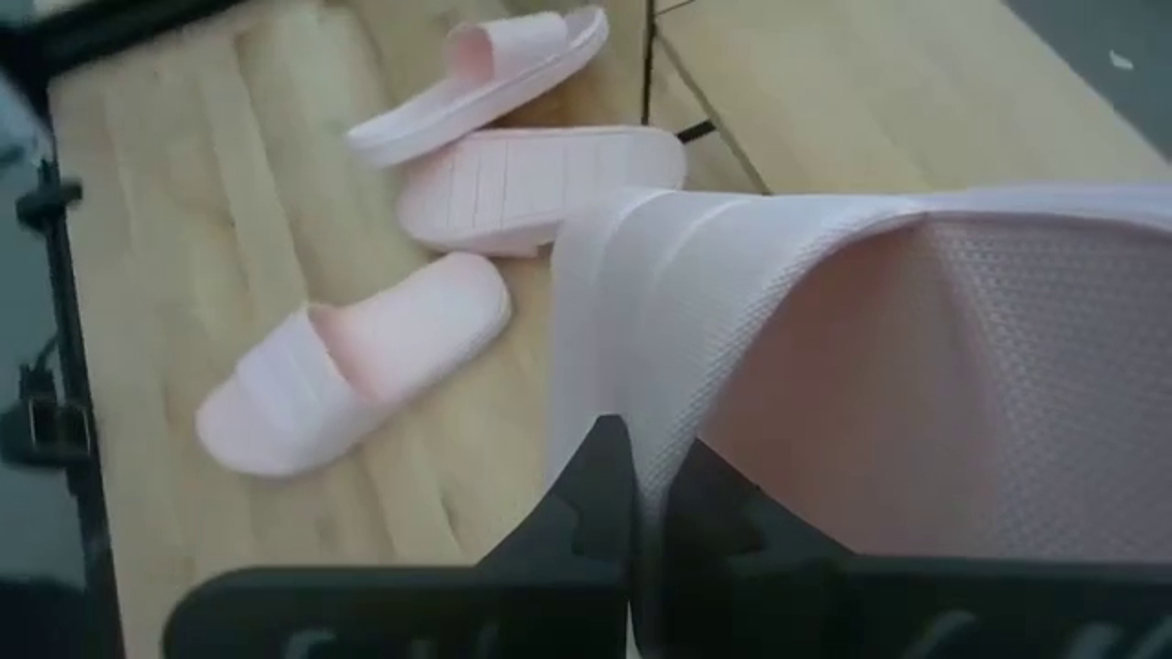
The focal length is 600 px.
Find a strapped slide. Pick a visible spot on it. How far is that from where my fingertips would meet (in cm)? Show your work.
Where the fingertips would meet: pixel (638, 436), depth: about 10.9 cm
Strapped slide: pixel (343, 363), depth: about 42.8 cm
Forward = object depth - fingertip depth = 42.8 - 10.9 = 31.9 cm
Right of the fingertips: about -18.1 cm
Down from the fingertips: about 0.2 cm
Distance = sqrt(forward^2 + right^2 + down^2) = sqrt(31.9^2 + (-18.1)^2 + 0.2^2) = 36.7 cm
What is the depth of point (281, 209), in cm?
54.3
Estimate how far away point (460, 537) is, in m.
0.420
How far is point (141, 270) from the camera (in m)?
0.534
